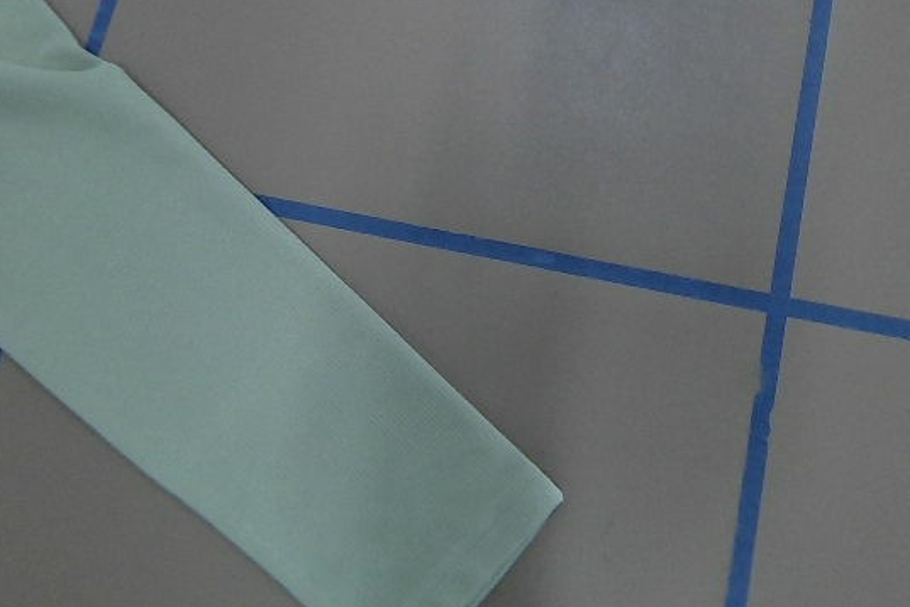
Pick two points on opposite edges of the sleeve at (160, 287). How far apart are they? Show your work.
Actual size ≈ 14.7 cm
Endpoints: (53, 393), (253, 197)
Apparent size = √((253 − 53)² + (393 − 197)²) = 280 px
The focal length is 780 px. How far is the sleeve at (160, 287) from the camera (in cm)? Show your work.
Distance = focal length × actual size ÷ apparent size = 780 × 14.7 ÷ 280 = 41.0 cm
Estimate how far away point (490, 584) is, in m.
0.380
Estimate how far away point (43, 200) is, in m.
0.437
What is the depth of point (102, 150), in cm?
44.0
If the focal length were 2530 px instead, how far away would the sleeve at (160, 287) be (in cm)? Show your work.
Distance = focal length × actual size ÷ apparent size = 2530 × 14.7 ÷ 280 = 132.8 cm
